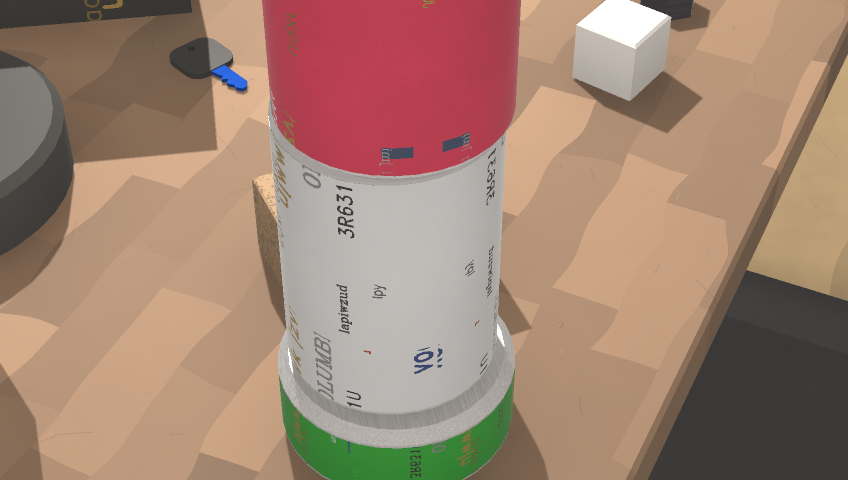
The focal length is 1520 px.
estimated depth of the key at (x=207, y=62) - 724 mm
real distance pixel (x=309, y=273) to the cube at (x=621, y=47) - 262 mm
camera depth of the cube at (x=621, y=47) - 689 mm
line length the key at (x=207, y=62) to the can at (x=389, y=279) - 288 mm
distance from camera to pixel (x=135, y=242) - 634 mm
